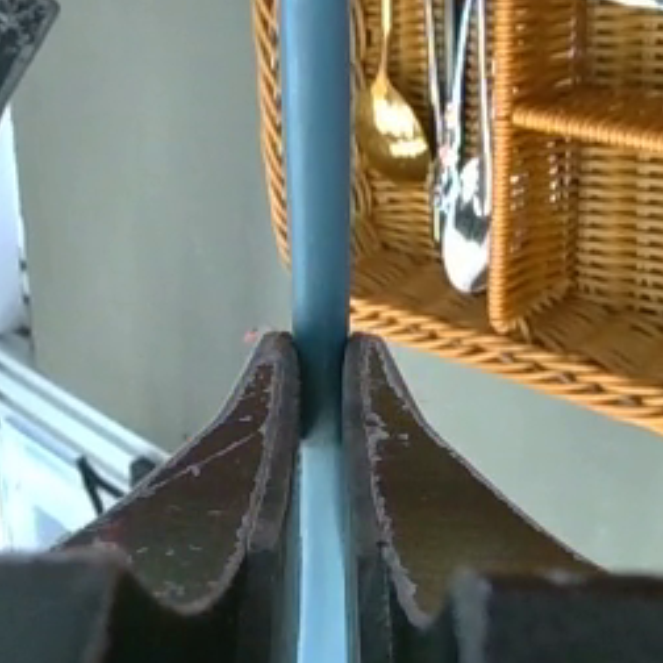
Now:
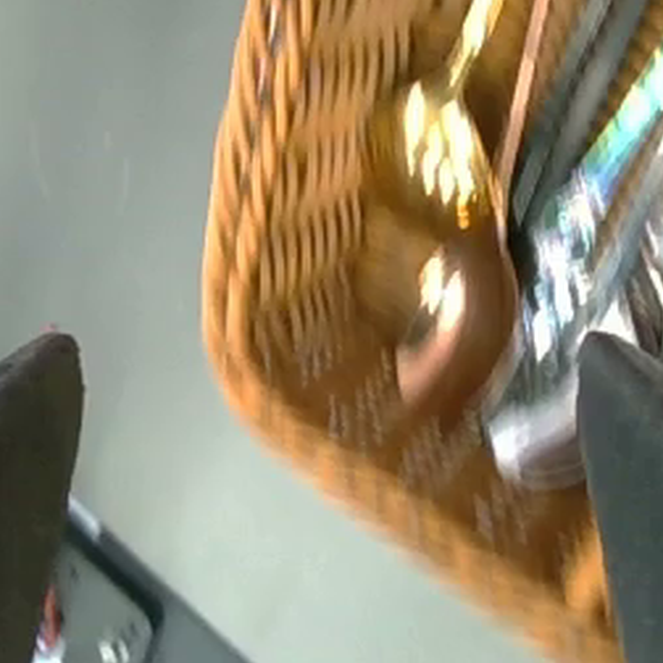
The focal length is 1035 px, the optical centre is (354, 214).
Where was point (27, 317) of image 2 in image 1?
[215, 373]
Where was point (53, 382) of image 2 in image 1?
on the gripper
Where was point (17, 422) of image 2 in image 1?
on the gripper
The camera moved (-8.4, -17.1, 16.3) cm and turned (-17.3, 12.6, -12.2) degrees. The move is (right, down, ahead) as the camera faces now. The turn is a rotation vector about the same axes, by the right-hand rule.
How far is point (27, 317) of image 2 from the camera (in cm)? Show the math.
Same point in image 1: (215, 373)
Lens distortion: small
With the camera's turn undone = (215, 373) rotated by (17.3, -12.6, 12.2) degrees = (-27, -2)
Parallax in y = -2 - 317 = -319 px
Pixels from centre = -2 - 214 = -216 px
Depth = (focal length * move down - pixels from centre * move ahead) / parallax = (1035 * (-17.1) - (-216) * 16.3) / (-319) = (-17698.5 - (-3520.8)) / (-319) = -14177.7 / (-319) = 44.4 cm
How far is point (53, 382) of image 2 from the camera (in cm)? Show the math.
Same point in image 1: it moves with the camera, so can't triangulate
Depth by eye ≈ 13.2 cm
